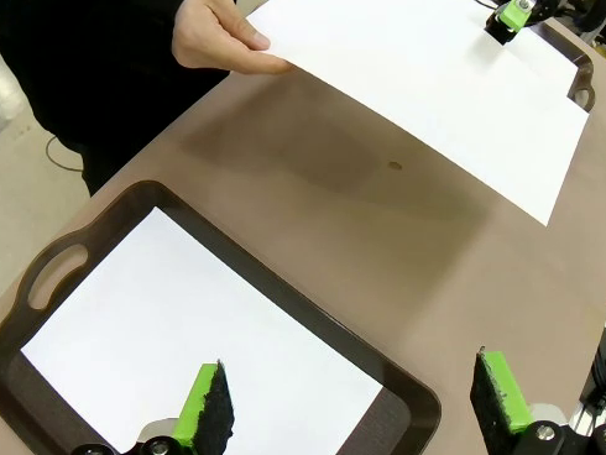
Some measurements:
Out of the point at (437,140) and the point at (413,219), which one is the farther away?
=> the point at (413,219)
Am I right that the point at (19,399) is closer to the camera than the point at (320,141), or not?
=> yep
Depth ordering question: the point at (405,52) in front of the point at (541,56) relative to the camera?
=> yep
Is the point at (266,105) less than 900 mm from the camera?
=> yep
